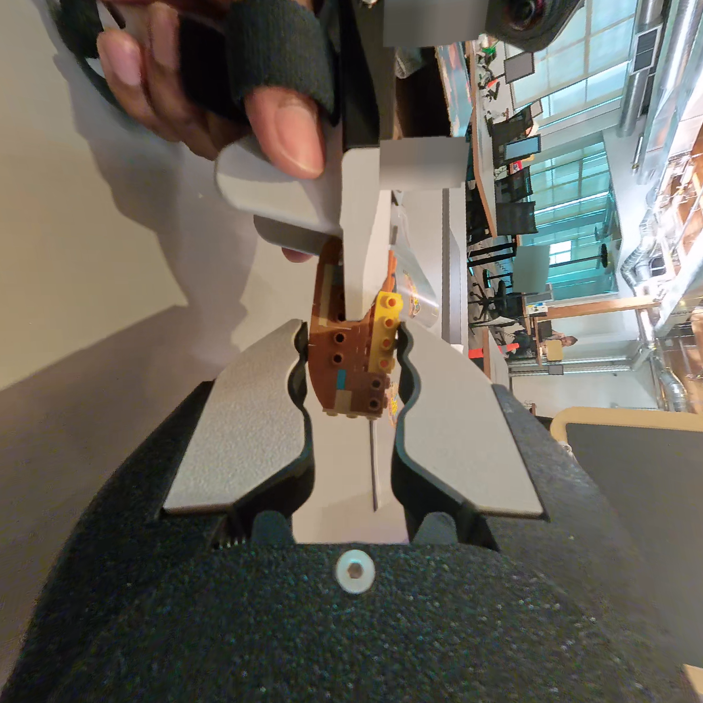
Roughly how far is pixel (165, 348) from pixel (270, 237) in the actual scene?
7.2 centimeters.

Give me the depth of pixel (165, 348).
15.5 centimeters.

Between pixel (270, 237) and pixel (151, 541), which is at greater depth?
Pixel (270, 237).

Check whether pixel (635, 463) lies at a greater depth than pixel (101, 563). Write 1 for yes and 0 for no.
1

